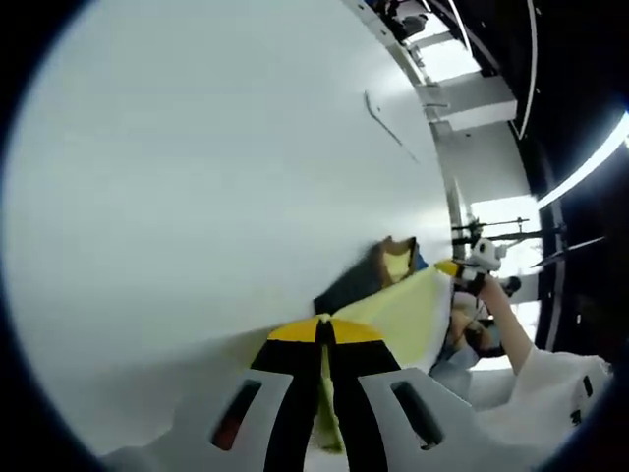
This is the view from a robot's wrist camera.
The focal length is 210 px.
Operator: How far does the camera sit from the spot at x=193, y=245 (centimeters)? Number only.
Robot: 9.0
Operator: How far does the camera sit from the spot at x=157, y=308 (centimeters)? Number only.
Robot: 7.1
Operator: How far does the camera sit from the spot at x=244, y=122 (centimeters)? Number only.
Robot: 11.9
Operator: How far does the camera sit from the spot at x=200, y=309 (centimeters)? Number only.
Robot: 8.8
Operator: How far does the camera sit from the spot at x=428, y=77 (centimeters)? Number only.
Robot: 352.1
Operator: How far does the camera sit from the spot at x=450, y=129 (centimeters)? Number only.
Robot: 285.0
